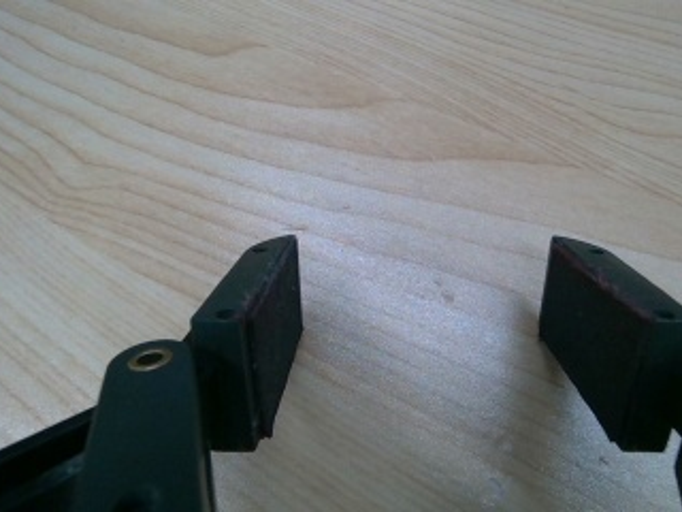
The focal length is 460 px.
Estimate the camera's range to point x=614, y=180. In metres, please.
=> 0.126
What's the camera-distance offset of point x=403, y=382 beyond point x=572, y=293, in metres?
=> 0.024
Depth check: which is nearer the camera, point x=67, y=359 or point x=54, y=112?
=> point x=67, y=359
What depth does the camera see point x=623, y=129 at, in metres?
=> 0.134
Check: point x=84, y=97 nearer than 0.2 metres to camera?
=> yes
how far apart point x=84, y=97 and point x=54, y=112
In metres, please.
=> 0.010
